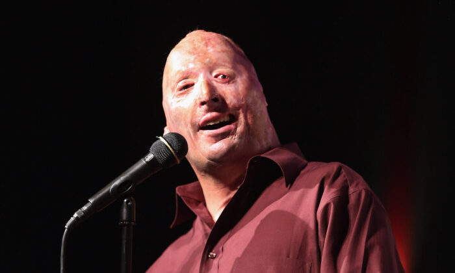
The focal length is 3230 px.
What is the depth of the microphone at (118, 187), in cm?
475.7
